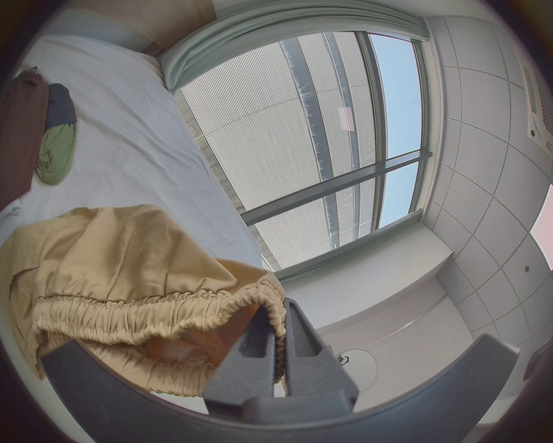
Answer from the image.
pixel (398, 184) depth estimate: 167 cm
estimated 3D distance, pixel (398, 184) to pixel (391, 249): 93 cm
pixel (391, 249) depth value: 183 cm
